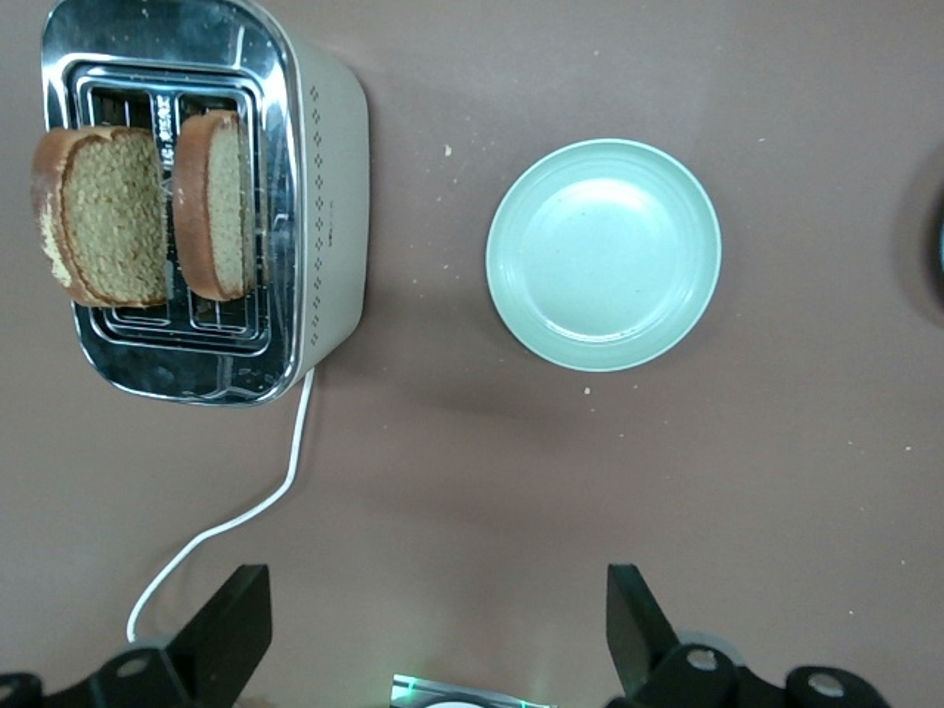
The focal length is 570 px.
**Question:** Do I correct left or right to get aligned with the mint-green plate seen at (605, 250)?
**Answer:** Right.

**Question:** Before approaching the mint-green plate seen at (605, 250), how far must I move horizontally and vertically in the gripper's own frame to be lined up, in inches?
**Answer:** Right 4.9 in, up 5.1 in.

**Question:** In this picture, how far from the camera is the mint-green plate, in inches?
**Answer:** 19.9 in.

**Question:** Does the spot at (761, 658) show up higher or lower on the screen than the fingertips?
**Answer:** Lower.

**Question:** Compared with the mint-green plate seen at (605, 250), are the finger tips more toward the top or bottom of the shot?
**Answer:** Bottom.

